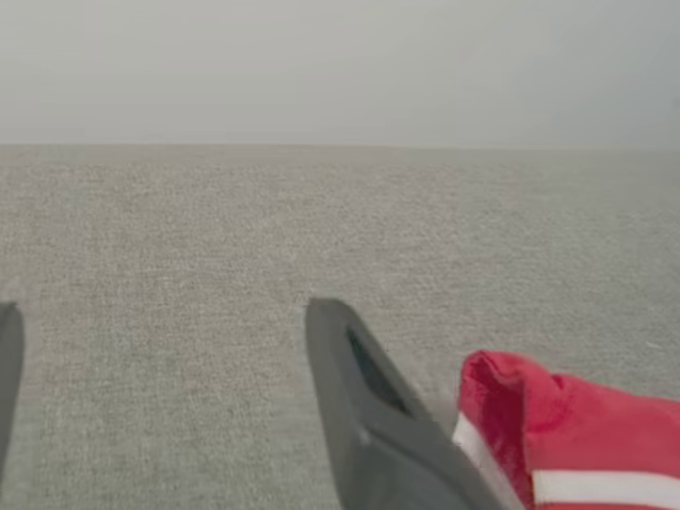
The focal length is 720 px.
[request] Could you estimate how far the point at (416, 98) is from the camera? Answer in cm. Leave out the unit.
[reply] 63.3
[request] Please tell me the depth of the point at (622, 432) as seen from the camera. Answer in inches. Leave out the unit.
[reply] 8.1
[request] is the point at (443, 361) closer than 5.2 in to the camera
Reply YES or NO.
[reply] NO.
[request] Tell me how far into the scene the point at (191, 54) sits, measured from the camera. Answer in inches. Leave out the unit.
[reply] 21.4
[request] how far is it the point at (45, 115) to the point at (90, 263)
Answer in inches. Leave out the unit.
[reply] 12.2
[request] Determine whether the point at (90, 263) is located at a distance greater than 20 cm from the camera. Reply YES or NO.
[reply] YES.
